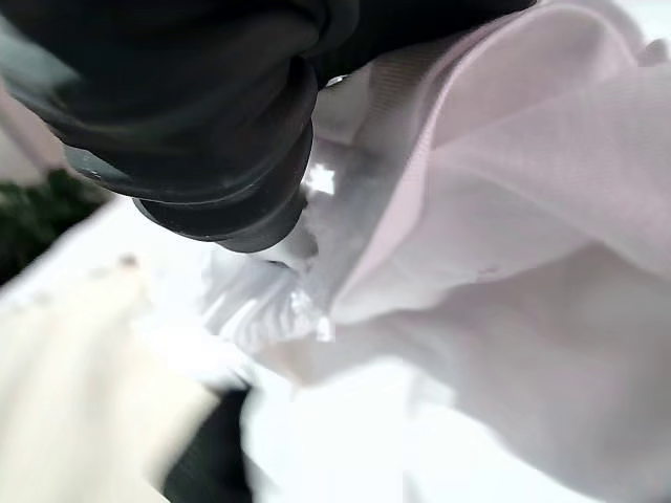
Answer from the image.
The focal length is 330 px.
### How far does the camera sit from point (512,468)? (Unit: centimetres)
The depth is 9.2 centimetres.

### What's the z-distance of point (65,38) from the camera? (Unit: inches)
Maybe 1.3 inches.

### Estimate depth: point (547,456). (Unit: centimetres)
Roughly 8.9 centimetres.

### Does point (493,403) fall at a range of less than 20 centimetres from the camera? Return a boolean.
True

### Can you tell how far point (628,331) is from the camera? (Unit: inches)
Estimated at 3.6 inches.

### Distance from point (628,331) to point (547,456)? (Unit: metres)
0.041 metres or so.

